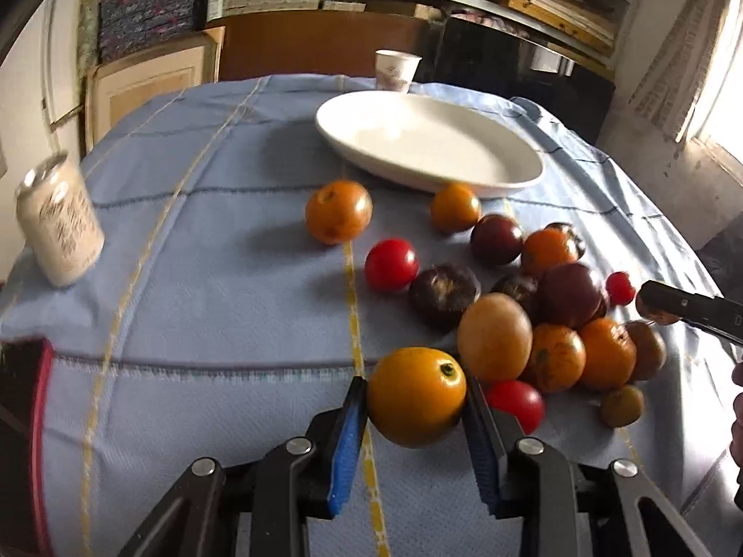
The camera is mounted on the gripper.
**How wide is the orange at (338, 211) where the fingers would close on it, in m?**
0.046 m

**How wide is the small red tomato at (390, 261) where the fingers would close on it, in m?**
0.032 m

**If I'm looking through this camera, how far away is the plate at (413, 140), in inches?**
13.7 in

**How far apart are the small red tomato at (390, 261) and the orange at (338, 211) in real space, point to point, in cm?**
4.8 cm

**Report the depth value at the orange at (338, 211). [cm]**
19.2 cm

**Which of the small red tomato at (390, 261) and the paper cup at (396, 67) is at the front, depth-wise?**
The small red tomato

